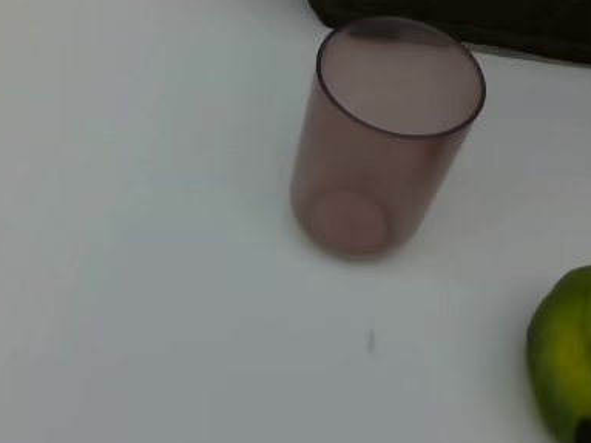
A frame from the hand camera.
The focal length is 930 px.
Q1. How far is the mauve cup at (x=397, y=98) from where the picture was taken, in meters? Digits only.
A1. 0.406

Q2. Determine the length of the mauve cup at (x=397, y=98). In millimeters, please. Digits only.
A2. 105

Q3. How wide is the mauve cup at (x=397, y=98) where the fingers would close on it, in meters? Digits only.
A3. 0.062

